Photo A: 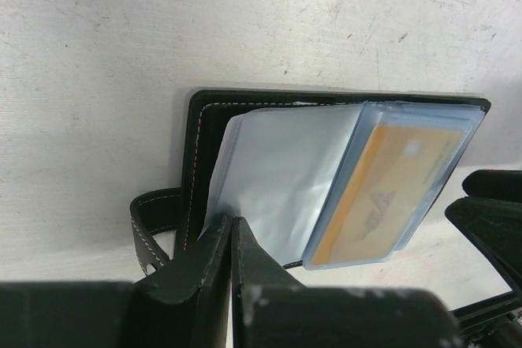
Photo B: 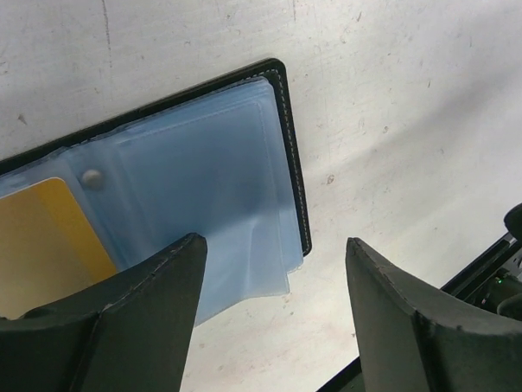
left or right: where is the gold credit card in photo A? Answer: Right
